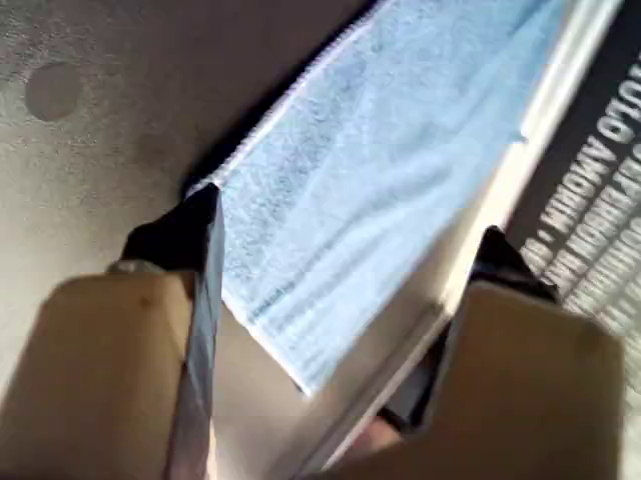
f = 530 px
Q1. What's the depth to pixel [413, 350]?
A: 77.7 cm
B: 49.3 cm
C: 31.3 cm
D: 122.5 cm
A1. A: 77.7 cm

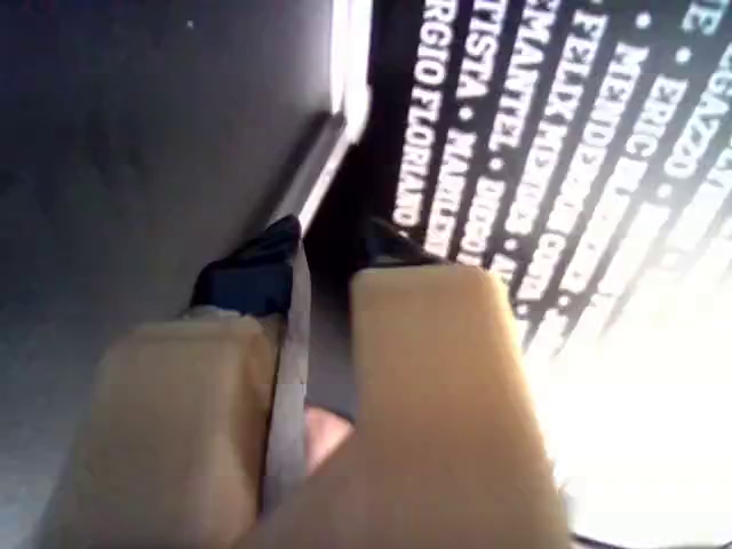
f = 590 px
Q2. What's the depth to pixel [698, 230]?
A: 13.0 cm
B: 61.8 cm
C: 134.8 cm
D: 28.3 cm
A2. B: 61.8 cm

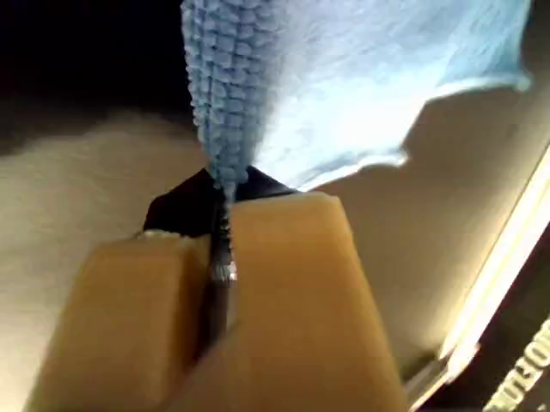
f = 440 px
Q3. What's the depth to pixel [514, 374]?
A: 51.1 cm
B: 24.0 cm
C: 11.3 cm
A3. A: 51.1 cm

